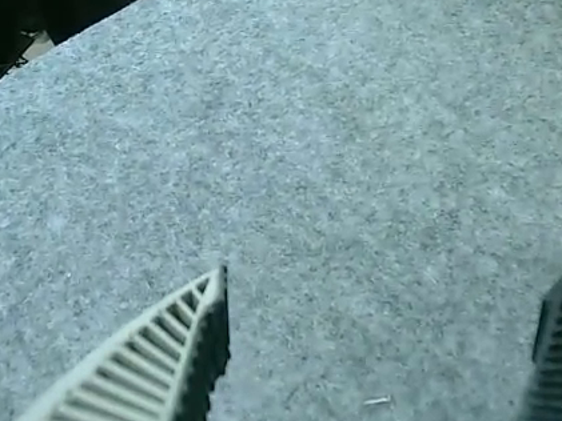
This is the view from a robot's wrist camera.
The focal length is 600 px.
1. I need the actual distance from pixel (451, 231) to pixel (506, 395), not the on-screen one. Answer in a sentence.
The vector from pixel (451, 231) to pixel (506, 395) has a length of 65 mm.
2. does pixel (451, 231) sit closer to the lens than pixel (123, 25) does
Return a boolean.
True
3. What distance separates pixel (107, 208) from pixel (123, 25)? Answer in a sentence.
In the real scene, pixel (107, 208) and pixel (123, 25) are separated by 127 mm, point to point.
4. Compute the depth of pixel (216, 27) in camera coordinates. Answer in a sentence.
Along the camera's viewing axis, pixel (216, 27) is 332 mm out.
